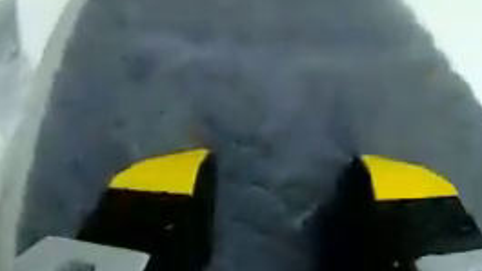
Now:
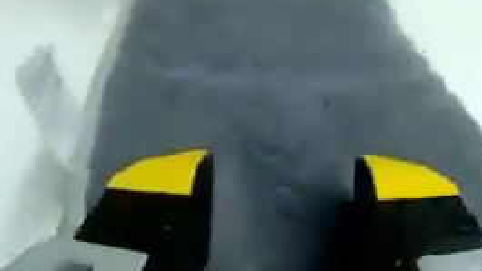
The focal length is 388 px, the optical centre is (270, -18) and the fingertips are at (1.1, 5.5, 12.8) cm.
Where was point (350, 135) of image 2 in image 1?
[345, 120]
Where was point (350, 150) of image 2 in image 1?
[345, 137]
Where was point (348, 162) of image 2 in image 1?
[344, 157]
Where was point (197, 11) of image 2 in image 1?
out of view
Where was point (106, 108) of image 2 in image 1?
[65, 79]
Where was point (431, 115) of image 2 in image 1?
[434, 99]
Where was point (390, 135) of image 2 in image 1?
[387, 121]
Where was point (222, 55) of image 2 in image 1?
[202, 25]
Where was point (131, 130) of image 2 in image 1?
[96, 106]
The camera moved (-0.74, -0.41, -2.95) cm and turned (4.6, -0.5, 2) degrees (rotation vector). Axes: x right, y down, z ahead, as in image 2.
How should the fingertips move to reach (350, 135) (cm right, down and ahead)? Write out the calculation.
In image 1: (345, 120)
Lens distortion: too large to triangulate
Depth by eye ≈ 15.1 cm
Right of the camera ≈ 3.3 cm
Down from the camera ≈ 6.4 cm
Offset = (right, down, depth) - fingertips = (3.3, 6.4, 15.1) - (1.1, 5.5, 12.8) = (2.2, 0.9, 2.3) cm
Between the fingers? no
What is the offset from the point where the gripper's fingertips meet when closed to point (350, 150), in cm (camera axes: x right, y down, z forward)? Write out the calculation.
In image 1: (345, 137)
Lens distortion: too large to triangulate
Depth by eye ≈ 14.3 cm
Right of the camera ≈ 3.2 cm
Down from the camera ≈ 6.7 cm
Offset = (right, down, depth) - fingertips = (3.2, 6.7, 14.3) - (1.1, 5.5, 12.8) = (2.1, 1.2, 1.5) cm
Between the fingers? no
